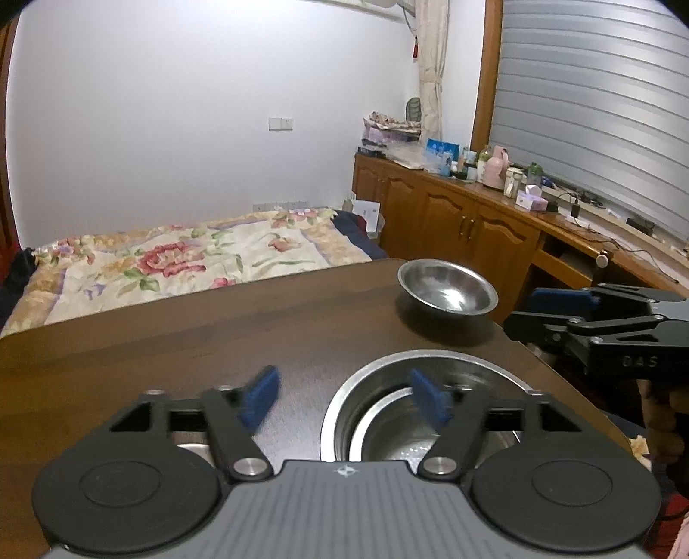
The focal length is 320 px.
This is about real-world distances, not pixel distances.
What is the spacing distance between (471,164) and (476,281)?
1.568 metres

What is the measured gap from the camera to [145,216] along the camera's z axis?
5.523ft

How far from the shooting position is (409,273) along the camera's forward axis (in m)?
0.423

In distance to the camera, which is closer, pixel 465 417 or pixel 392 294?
pixel 465 417

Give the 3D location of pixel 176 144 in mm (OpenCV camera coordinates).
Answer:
(-1033, -945, 1570)

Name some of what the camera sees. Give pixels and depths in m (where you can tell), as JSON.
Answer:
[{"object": "smaller steel bowl", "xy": [387, 447]}, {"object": "single steel bowl", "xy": [448, 292], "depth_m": 0.450}, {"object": "big steel bowl", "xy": [486, 365]}, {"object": "flowered cover", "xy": [181, 262], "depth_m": 0.996}, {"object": "brown worktop", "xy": [172, 344], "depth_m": 0.296}]

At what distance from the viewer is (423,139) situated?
76.04 inches

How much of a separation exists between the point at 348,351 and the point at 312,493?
27.1cm

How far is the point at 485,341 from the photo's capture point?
366mm

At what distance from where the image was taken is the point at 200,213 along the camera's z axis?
6.156 feet

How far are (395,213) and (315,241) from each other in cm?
87.0

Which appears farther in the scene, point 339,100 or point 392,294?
point 339,100

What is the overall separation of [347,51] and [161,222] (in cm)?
168.7

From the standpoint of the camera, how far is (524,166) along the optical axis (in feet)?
4.998

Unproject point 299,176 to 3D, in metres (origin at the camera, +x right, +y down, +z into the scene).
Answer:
(-0.342, -0.865, 2.087)

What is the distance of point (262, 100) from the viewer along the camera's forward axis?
1686 mm

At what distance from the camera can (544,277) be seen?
4.060 ft

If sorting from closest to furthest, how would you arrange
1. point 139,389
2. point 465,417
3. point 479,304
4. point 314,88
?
point 465,417 → point 139,389 → point 479,304 → point 314,88
